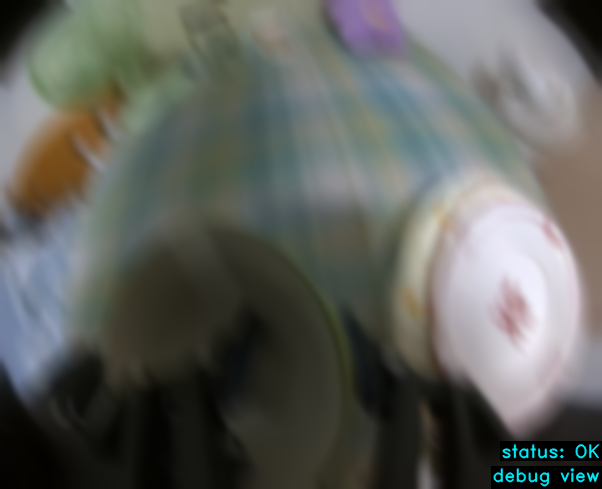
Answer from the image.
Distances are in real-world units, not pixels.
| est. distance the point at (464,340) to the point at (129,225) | 353 millimetres |
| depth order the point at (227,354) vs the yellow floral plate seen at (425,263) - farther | the yellow floral plate seen at (425,263) |
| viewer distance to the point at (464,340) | 123 millimetres |
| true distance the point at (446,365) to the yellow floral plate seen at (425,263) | 63 millimetres |
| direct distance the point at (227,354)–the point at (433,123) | 301 millimetres |
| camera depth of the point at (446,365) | 103 millimetres |
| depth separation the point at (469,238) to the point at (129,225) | 106 millimetres |
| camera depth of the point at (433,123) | 208 millimetres |
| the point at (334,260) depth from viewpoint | 180 millimetres |
